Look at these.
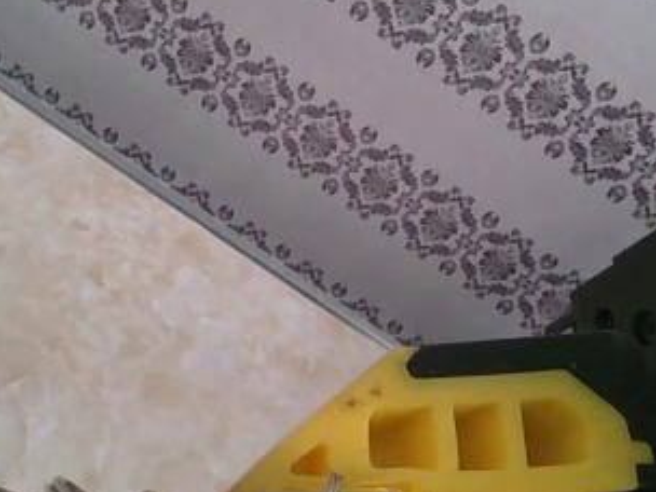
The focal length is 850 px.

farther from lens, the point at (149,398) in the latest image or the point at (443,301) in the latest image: the point at (443,301) in the latest image
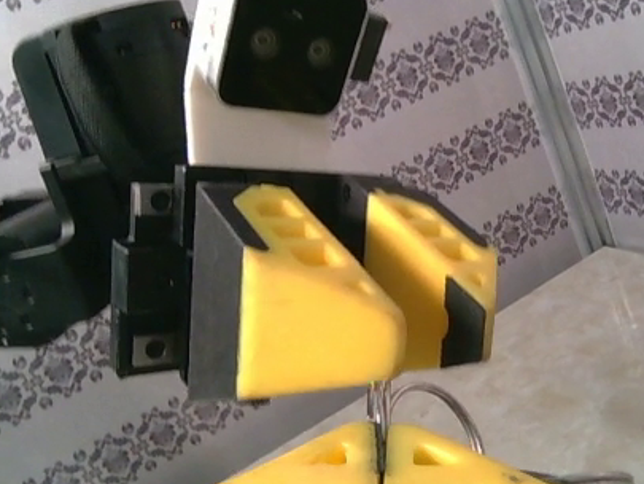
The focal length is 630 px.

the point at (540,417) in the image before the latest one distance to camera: 14 centimetres
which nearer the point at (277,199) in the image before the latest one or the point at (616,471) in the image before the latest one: the point at (616,471) in the image before the latest one
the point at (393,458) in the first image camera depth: 14 centimetres
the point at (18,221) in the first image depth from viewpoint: 54 centimetres
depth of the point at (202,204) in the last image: 16 centimetres
